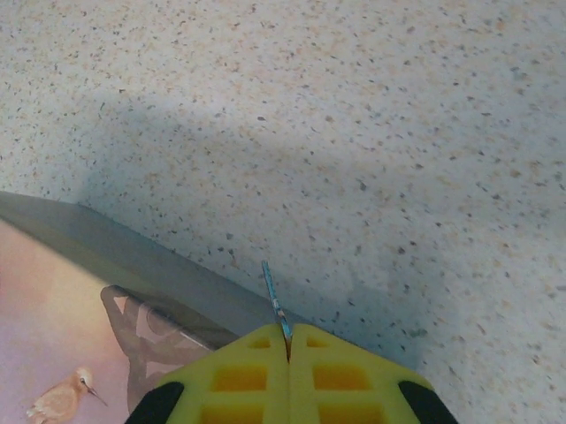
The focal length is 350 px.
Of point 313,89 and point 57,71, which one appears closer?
point 313,89

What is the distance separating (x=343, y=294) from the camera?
172mm

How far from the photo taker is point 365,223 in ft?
0.57

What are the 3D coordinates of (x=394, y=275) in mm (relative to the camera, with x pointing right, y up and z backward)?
(53, -29, -165)

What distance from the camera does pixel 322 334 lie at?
83 millimetres

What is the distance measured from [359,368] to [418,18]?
0.18 metres

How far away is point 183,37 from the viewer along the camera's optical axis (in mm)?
226

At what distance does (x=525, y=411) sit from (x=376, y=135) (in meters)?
0.14

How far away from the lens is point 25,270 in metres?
0.13

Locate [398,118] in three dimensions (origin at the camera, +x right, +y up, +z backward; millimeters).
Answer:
(58, 49, -174)

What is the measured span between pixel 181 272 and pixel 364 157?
108 millimetres

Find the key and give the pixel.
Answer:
(275, 301)

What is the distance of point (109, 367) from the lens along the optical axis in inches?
4.46

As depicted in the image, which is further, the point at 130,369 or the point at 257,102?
the point at 257,102

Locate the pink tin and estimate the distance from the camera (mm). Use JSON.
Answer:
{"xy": [53, 345], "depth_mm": 121}

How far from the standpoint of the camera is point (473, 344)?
151 mm

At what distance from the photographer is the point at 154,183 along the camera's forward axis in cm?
21.8

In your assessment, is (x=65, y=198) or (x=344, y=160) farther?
(x=65, y=198)

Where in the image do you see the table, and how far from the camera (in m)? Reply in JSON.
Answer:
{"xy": [371, 124], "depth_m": 0.178}
